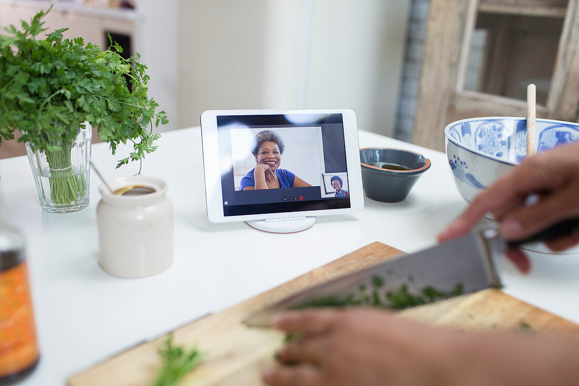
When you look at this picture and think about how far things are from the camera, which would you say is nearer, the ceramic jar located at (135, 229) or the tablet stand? Pretty sure it's the ceramic jar.
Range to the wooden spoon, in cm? 92 centimetres or so.
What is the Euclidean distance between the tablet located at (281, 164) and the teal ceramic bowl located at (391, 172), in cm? It comes to 16 centimetres.
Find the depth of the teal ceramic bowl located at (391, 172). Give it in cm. Looks like 90 centimetres.
